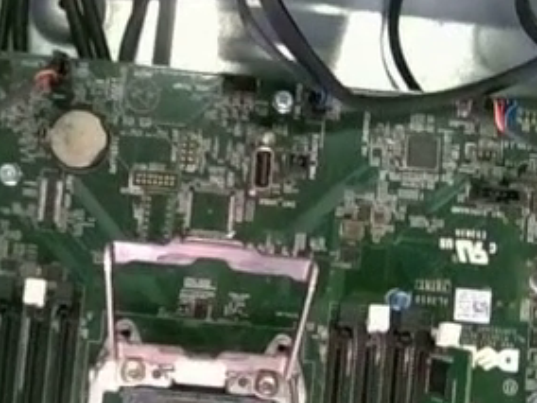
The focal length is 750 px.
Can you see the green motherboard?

yes

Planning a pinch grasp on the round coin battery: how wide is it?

22mm

